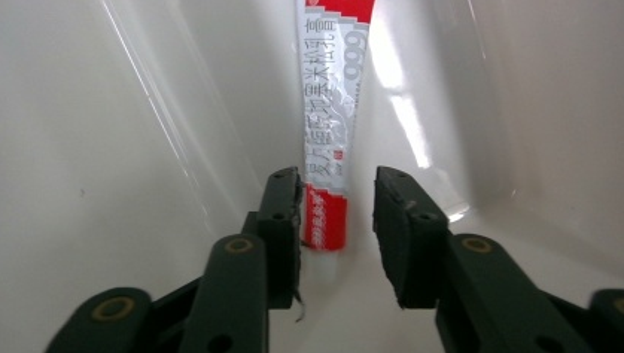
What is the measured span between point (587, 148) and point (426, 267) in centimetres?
12.8

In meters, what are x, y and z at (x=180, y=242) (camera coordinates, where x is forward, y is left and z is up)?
(0.166, 0.067, -0.034)

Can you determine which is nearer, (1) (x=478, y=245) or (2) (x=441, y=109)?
(1) (x=478, y=245)

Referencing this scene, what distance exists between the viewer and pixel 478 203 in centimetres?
15.7

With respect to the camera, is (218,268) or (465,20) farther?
(465,20)

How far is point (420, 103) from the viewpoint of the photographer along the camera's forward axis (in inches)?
5.80

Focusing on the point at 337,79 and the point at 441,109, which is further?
the point at 441,109

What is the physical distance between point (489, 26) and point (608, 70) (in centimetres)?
5.0

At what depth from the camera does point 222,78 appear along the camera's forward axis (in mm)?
150

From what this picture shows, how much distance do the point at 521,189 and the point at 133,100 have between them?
0.624ft

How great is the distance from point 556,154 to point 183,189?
180mm

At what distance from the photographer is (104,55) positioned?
0.145 metres

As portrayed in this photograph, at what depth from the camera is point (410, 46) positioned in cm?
14.2

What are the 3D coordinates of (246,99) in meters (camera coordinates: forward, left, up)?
(0.152, 0.031, 0.036)

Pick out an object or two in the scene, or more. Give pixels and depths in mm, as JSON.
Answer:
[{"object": "red-and-white tube", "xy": [335, 124], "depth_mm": 133}]

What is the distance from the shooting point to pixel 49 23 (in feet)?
0.441

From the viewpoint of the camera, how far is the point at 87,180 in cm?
14.1

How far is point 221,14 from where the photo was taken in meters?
0.144
